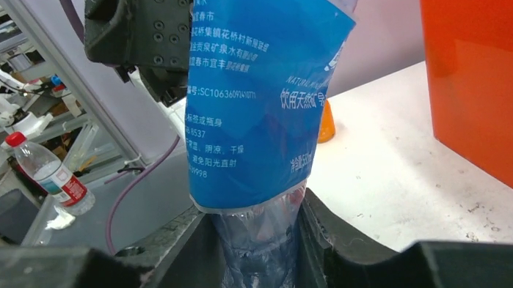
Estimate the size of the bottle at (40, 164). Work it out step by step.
True span ≈ 22.8 cm
Edge pixels: (10, 135), (88, 210)
Apparent span = √((88 - 10)² + (210 - 135)²) = 108 px
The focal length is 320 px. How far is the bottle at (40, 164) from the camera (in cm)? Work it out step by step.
Depth = focal length · true span / apparent span = 320 · 22.8 / 108 = 67.6 cm
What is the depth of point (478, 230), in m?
0.424
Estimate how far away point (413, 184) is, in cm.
51.5
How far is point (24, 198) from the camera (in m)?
2.305
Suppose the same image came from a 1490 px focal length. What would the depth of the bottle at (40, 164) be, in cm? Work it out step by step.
Depth = focal length · true span / apparent span = 1490 · 22.8 / 108 = 314.6 cm
